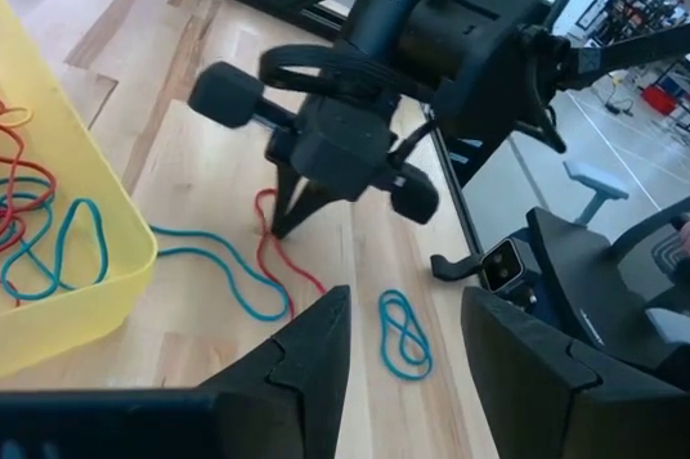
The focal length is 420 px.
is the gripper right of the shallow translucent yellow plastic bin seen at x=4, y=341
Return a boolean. true
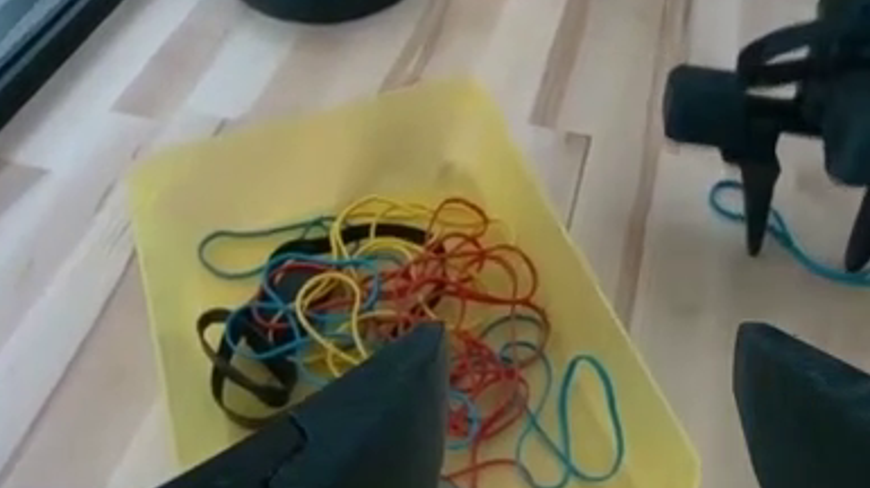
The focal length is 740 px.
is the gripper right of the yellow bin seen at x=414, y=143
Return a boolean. true
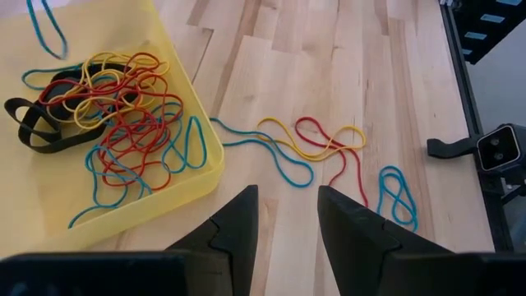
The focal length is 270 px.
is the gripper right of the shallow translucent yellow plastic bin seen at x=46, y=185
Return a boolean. true
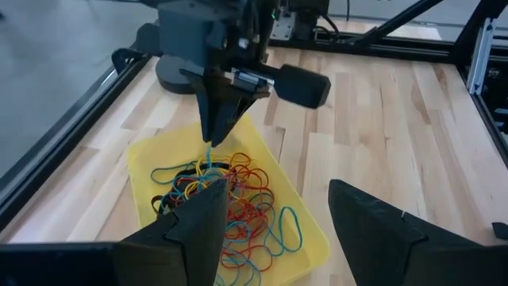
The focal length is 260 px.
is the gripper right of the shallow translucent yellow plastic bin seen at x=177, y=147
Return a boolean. true
